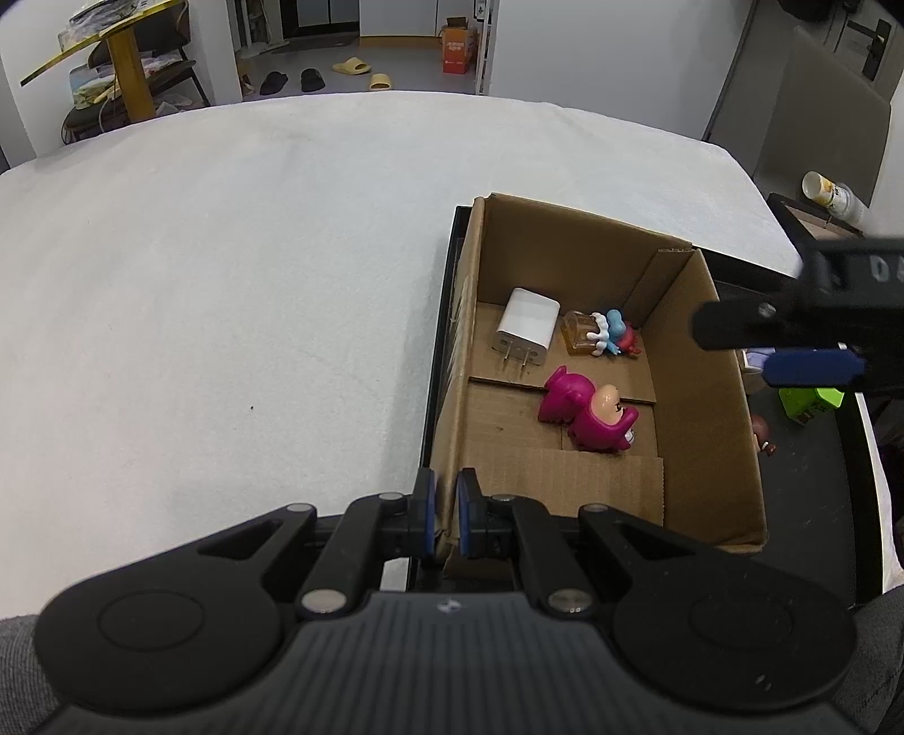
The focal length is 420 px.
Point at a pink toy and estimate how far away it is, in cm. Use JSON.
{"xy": [572, 391], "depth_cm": 24.1}
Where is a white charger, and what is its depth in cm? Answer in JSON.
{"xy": [525, 330], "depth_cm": 26.9}
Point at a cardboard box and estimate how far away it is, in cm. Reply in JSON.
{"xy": [689, 475], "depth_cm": 21.8}
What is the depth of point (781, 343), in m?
0.092
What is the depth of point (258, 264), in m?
0.340
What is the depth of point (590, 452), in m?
0.245
